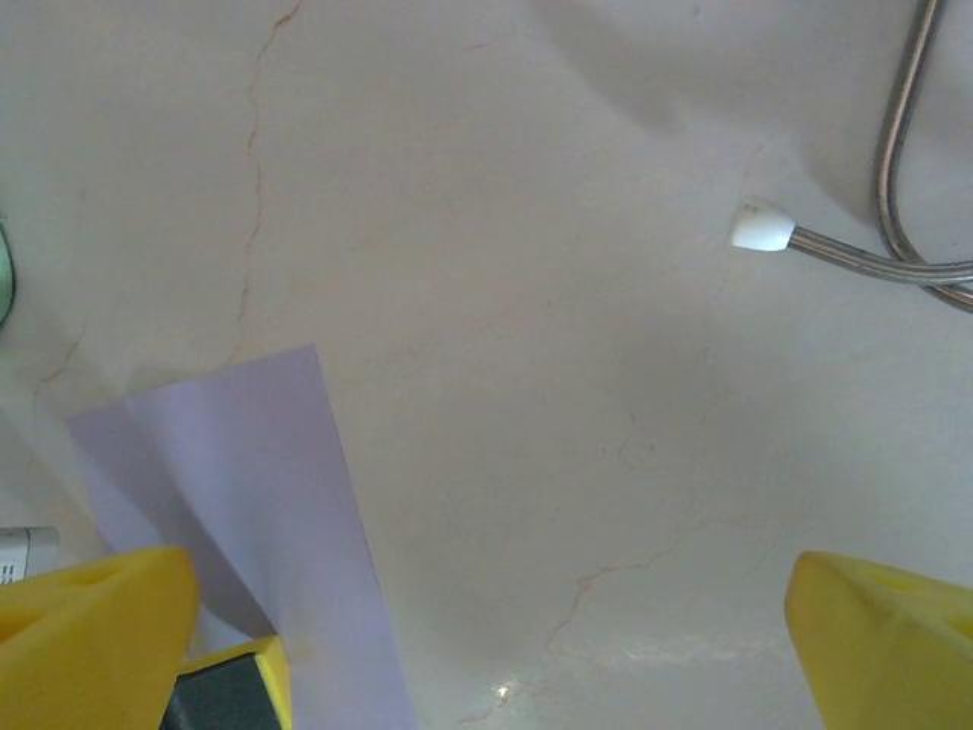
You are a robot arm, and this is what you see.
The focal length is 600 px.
What forward distance along the gripper's axis separates the fingertips from the lilac paper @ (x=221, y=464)?
[A] 5.6 in [B] 2.9 in
A
Where's the lilac paper relative to the claw, left or right?
[A] right [B] left
B
